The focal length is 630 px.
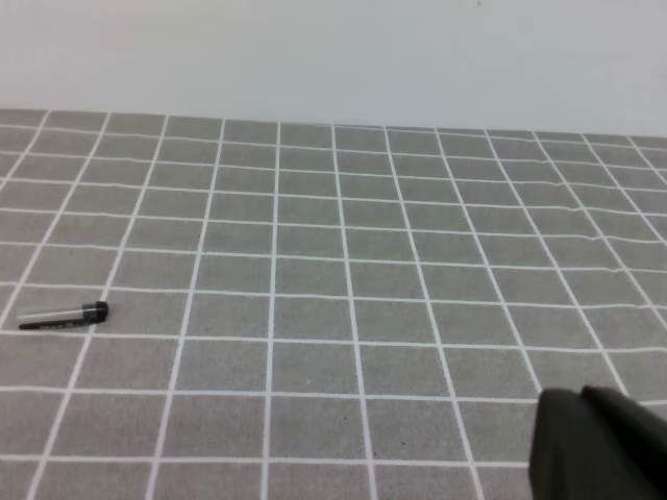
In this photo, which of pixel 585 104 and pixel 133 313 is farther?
pixel 585 104

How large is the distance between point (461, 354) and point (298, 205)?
17.5 cm

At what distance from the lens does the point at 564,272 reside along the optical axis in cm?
45.2

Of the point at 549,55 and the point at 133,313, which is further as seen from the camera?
the point at 549,55

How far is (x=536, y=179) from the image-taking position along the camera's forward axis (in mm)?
549

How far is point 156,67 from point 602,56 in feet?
1.281

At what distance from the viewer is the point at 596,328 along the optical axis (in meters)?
0.408

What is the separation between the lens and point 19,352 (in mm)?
325

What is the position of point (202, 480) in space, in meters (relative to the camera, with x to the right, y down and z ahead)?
(-0.053, 0.094, 0.281)

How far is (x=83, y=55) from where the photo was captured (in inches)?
21.40

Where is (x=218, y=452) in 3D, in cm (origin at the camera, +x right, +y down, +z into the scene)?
(-4.8, 8.5, 29.5)

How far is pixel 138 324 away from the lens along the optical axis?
0.357 meters

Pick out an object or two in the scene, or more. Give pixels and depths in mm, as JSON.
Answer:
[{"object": "pen cap", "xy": [66, 315], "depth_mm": 352}]

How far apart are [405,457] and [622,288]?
229mm

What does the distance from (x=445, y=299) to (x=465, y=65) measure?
9.90 inches

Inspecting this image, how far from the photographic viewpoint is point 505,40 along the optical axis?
1.801 ft

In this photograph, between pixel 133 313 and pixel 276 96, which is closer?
pixel 133 313

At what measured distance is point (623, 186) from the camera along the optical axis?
0.551 m
